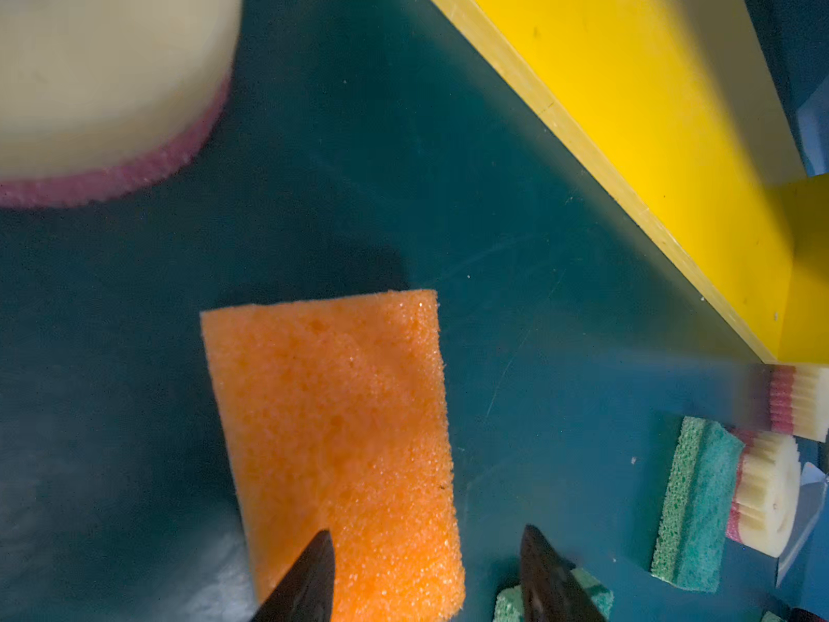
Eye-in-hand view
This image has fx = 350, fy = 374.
To start with the rightmost of the two items in the image, which should the arm pick up, the orange-topped sponge at pixel <328, 372> or the green sponge at pixel <708, 450>? Return JSON.
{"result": "the green sponge"}
If the wrist camera rolled 180 degrees about its lens axis, on which side of the green sponge at pixel <708, 450> would the orange-topped sponge at pixel <328, 372> appear, right or left? Return JSON.
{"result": "right"}
